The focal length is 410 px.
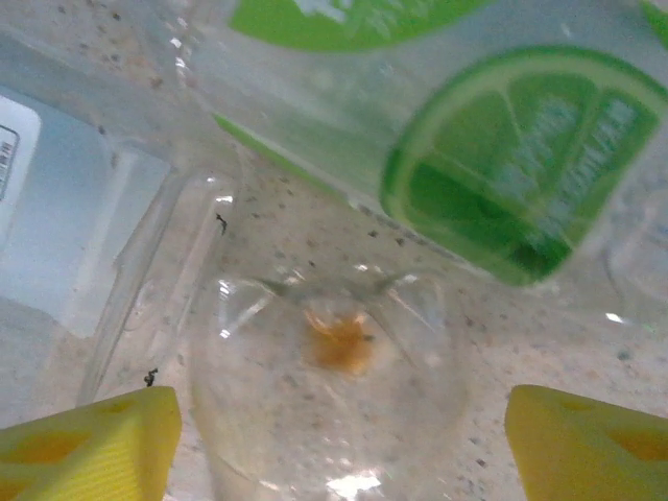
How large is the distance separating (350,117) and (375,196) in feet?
0.049

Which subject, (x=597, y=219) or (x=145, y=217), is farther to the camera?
(x=145, y=217)

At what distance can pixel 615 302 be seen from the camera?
4.83 inches

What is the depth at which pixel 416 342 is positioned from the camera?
0.413 feet

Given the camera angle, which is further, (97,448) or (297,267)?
(297,267)

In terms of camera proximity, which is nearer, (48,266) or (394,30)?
(394,30)

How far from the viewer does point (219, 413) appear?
0.130 metres

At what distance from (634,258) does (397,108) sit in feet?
0.325

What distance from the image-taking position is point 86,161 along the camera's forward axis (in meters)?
0.128

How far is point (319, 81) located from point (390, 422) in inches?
4.01

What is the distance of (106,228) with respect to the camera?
0.128 meters

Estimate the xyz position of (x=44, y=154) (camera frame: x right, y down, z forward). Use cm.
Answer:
(-9.2, -3.2, 12.8)

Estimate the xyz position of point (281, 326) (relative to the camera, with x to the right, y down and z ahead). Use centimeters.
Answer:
(-1.7, 2.2, 12.7)

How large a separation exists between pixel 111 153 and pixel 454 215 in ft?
0.359

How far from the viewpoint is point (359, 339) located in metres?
0.127

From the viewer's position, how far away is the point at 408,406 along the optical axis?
127mm

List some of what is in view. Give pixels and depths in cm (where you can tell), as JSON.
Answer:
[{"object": "lime-labelled bottle", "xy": [501, 157], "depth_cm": 6.8}, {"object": "clear bottle", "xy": [332, 387]}]

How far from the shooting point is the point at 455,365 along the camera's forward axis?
12.6cm
